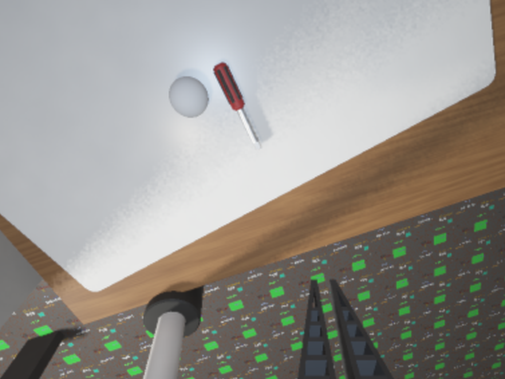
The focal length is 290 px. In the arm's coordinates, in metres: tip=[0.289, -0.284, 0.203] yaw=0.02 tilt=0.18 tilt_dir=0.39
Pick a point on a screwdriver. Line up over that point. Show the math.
Screwdriver: at (235, 99)
Going straight down, the gripper lands at: (261, 149)
Gap right in the image ≈ -0.031 m
Gap up in the image ≈ 0.065 m
Image right, in the arm's axes = (cos(yaw), sin(yaw)) = (cos(0.02), sin(0.02)) = (1.000, 0.020)
Image up, in the arm's axes = (-sin(yaw), cos(yaw)) = (-0.020, 1.000)
Move = gap right × image right + gap up × image up = -0.031 × (1.000, 0.020) + 0.065 × (-0.020, 1.000) = (-0.032, 0.064) m
Goal = tip + move = (0.289, -0.284) + (-0.032, 0.064) = (0.257, -0.220) m
Distance to move = √((-0.032)² + 0.064²) = 0.072 m
Lined up before moving (within 0.02 m)? 0.072 ≥ 0.02, so no
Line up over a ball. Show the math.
Ball: at (188, 97)
Going straight down, the gripper lands at: (261, 149)
Gap right in the image ≈ -0.081 m
Gap up in the image ≈ 0.071 m
Image right, in the arm's axes = (cos(yaw), sin(yaw)) = (cos(0.02), sin(0.02)) = (1.000, 0.020)
Image up, in the arm's axes = (-sin(yaw), cos(yaw)) = (-0.020, 1.000)
Move = gap right × image right + gap up × image up = -0.081 × (1.000, 0.020) + 0.071 × (-0.020, 1.000) = (-0.082, 0.069) m
Goal = tip + move = (0.289, -0.284) + (-0.082, 0.069) = (0.207, -0.215) m
Distance to move = √((-0.082)² + 0.069²) = 0.107 m
Lined up before moving (within 0.02 m)? 0.107 ≥ 0.02, so no
